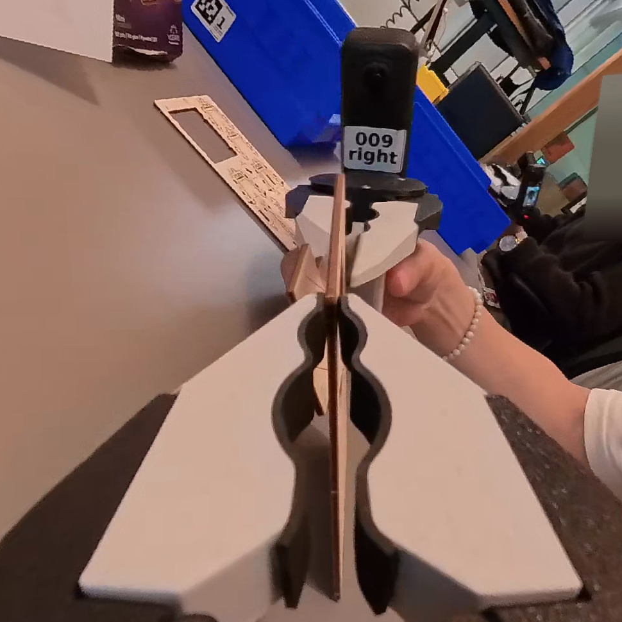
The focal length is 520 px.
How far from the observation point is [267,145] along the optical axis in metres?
0.50

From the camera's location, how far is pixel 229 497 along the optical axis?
0.246 feet

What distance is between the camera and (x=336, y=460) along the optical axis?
0.17m

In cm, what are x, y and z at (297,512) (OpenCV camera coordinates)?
(-0.2, 2.9, 7.3)

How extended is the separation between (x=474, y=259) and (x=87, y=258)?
835 millimetres

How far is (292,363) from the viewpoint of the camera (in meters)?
0.10

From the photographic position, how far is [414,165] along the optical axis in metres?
0.83

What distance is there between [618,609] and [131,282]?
0.24 metres

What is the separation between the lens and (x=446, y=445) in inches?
3.28

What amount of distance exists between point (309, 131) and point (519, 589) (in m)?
0.50

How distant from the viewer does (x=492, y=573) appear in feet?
0.21

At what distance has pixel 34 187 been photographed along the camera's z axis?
0.826 ft

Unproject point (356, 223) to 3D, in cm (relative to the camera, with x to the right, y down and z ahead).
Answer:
(2.7, -5.2, 31.4)

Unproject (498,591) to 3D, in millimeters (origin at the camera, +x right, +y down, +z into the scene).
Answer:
(23, 35, 61)

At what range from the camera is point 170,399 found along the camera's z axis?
0.10 m

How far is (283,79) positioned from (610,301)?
3.047 feet
